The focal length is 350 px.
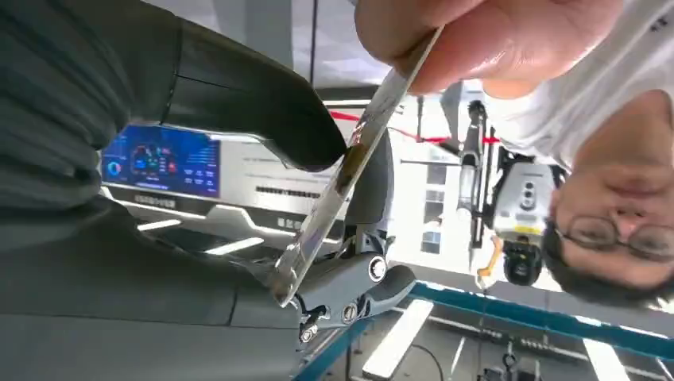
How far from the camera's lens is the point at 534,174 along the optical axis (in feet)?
5.16

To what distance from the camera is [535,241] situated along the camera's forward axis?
1663mm

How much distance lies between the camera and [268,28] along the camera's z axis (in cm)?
109.1

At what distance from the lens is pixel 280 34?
1136 mm
